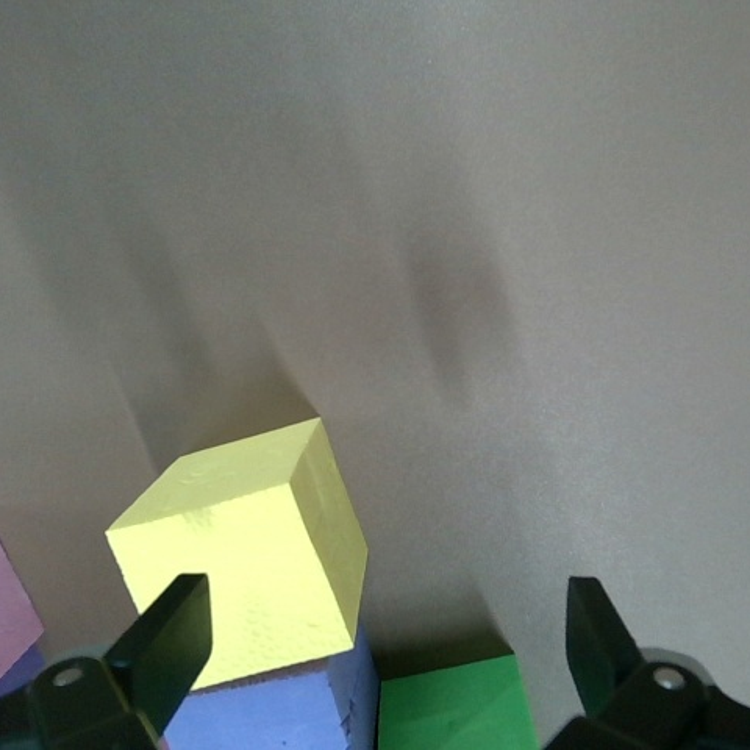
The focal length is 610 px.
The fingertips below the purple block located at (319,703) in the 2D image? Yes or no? No
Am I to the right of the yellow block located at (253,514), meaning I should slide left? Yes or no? Yes
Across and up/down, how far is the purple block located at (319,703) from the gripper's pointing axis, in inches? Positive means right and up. (-1.0, -1.7)
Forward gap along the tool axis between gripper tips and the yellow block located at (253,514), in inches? 0.6
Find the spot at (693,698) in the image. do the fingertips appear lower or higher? Higher
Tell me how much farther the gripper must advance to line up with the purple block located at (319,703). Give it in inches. 1.0
